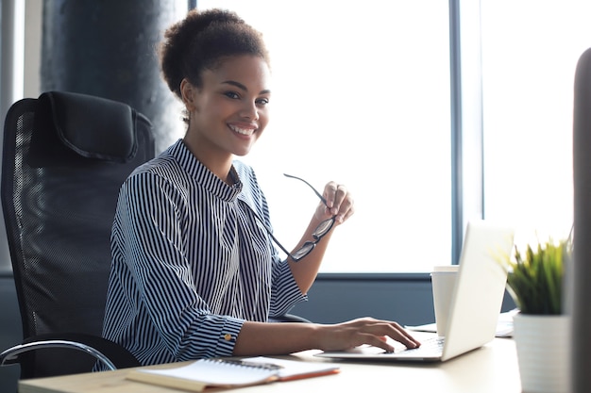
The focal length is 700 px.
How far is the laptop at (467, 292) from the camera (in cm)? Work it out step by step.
Opposite edges: (351, 359), (508, 225)
Real size ≈ 34.1 cm
Apparent size = √((508 − 351)² + (359 − 225)²) = 206 px
Depth = focal length × real size ÷ apparent size = 700 × 34.1 ÷ 206 = 115.9 cm
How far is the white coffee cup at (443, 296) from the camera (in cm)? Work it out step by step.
Opposite edges: (454, 265), (439, 335)
Real size ≈ 15.0 cm
Apparent size = √((454 − 439)² + (335 − 265)²) = 72 px
Depth = focal length × real size ÷ apparent size = 700 × 15.0 ÷ 72 = 145.8 cm
